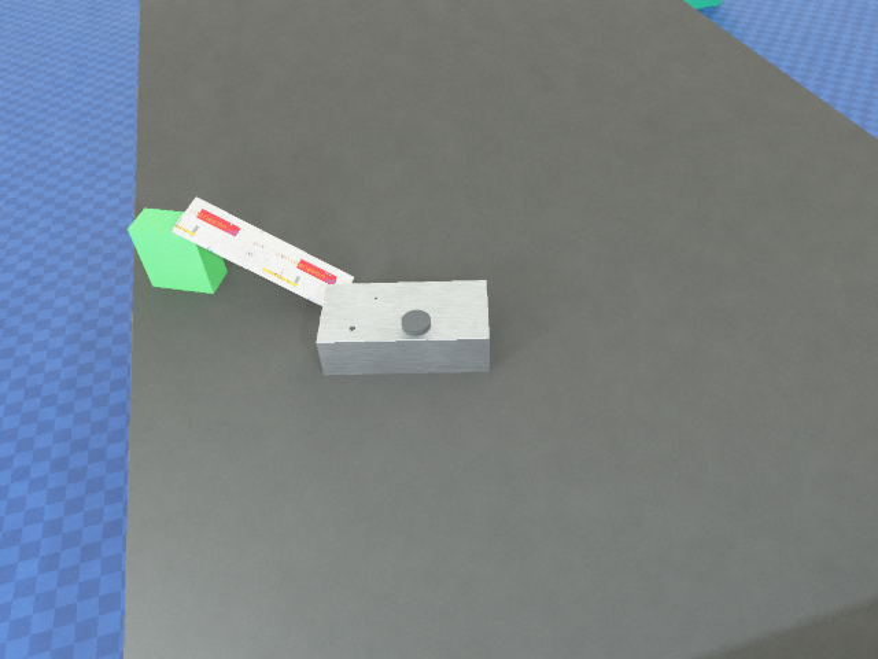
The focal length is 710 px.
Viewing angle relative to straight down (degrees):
44 deg
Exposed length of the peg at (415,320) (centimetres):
0.9 cm
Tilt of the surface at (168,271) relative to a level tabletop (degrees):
90 deg
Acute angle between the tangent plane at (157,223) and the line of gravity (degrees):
90 deg
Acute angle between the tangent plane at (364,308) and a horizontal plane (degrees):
0 deg
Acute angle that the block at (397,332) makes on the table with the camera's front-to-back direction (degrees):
87 deg
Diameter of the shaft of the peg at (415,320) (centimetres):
3.4 cm
